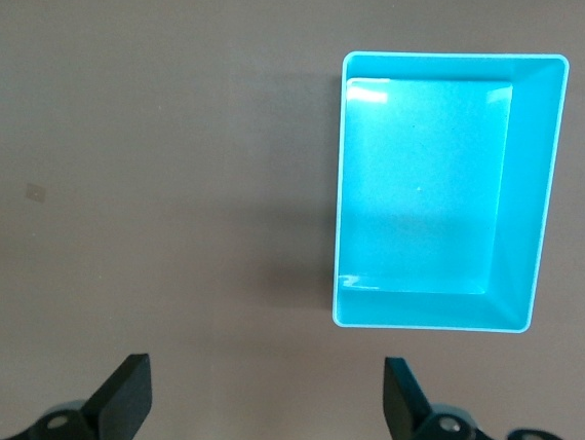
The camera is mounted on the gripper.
In the real scene, the surface at (x=49, y=363) and the surface at (x=245, y=383) are separated by 32 cm, point to point.
The surface at (x=32, y=244) has a depth from the camera of 60 cm.
The distance from the surface at (x=217, y=371) to the surface at (x=557, y=276) is 52 cm.
The surface at (x=557, y=276) lies at roughly 56 cm from the camera.
The distance from the camera to the surface at (x=217, y=371) is 62 cm.
The surface at (x=49, y=363) sits 63 cm from the camera.
Along the camera's viewing axis, the surface at (x=88, y=326) is 61 cm out.
